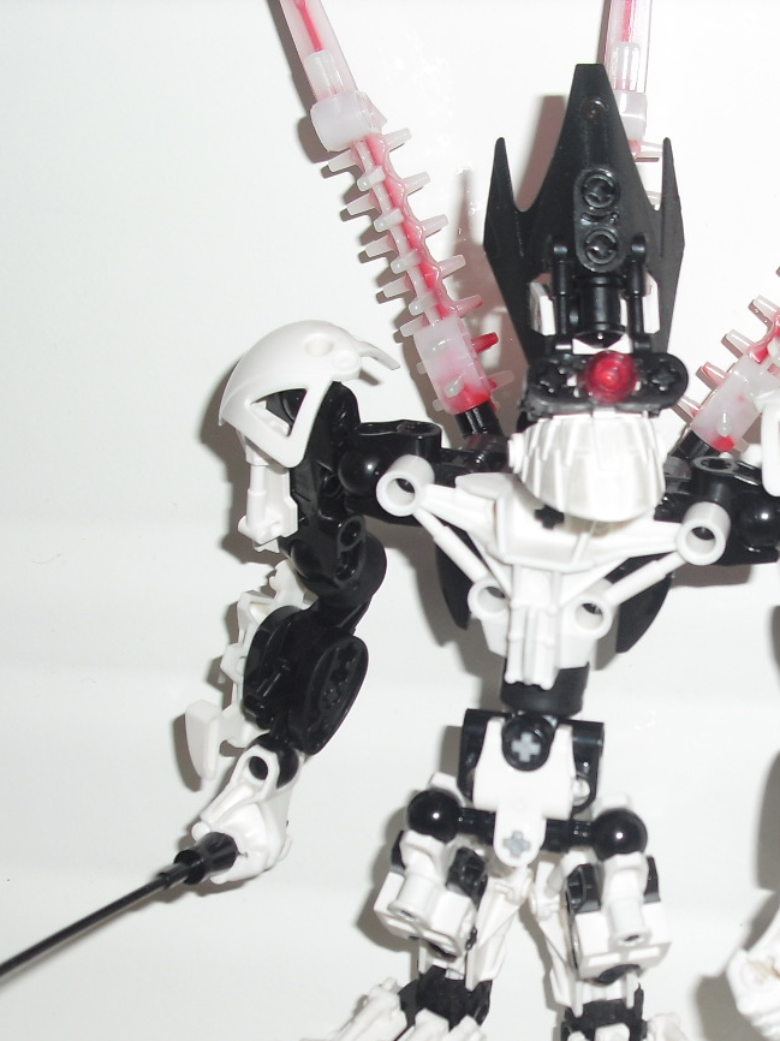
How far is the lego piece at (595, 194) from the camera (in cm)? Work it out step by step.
Opposite edges: (584, 63), (584, 341)
Actual size ≈ 4.2 cm
Apparent size = 341 - 63 = 278 px
Focal length ≈ 2000 px
Distance from the camera = focal length * actual size / apparent size = 2000 * 4.2 / 278 = 30.2 cm
